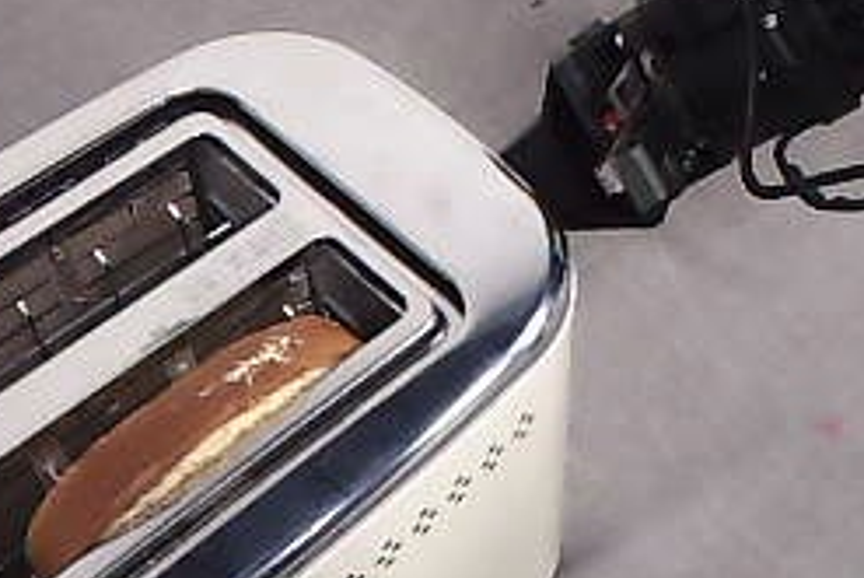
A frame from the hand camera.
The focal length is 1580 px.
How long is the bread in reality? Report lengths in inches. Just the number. 3.8
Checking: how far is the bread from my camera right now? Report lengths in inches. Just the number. 15.6
